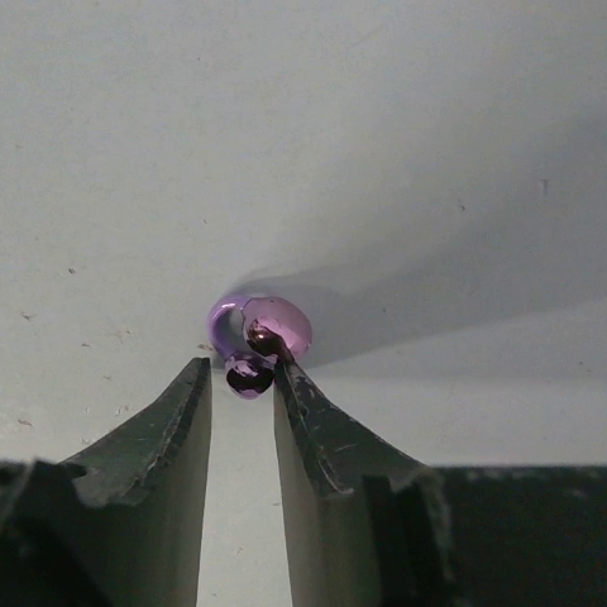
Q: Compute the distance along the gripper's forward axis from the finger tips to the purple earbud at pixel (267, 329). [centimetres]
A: 0.5 cm
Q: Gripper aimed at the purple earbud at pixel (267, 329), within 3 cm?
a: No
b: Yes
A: b: Yes
